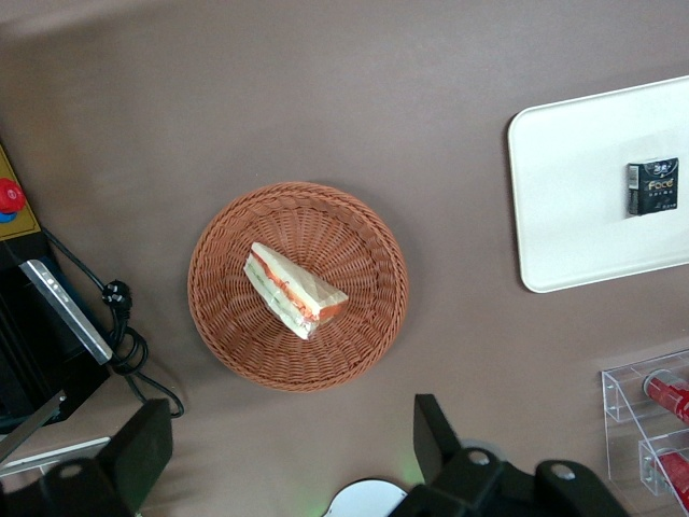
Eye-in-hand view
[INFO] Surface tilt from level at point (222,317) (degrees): 52
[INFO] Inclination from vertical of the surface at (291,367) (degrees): 38
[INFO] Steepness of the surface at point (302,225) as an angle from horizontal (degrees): 3
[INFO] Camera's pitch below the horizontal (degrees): 76
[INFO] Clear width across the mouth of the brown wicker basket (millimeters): 273
